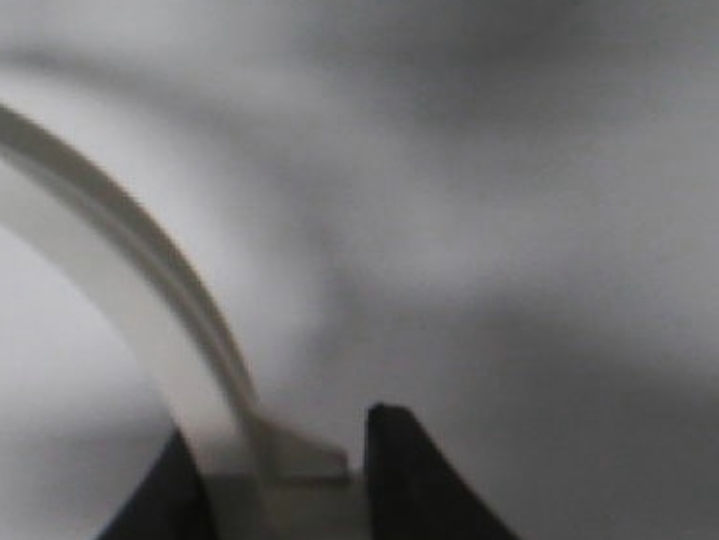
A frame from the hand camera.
the point at (x=671, y=253) depth (from camera) (cm): 16.4
lens-to-point at (x=550, y=16) distance (cm): 15.5
Euclidean the point at (x=671, y=153)–the point at (x=484, y=220) (cm): 3.2
the point at (x=484, y=220) z distance from camera (cm): 16.1
the point at (x=671, y=153) depth value (cm): 16.1
viewer distance to the point at (x=286, y=107) (cm): 15.4
estimated depth of the point at (x=24, y=205) (cm): 9.0
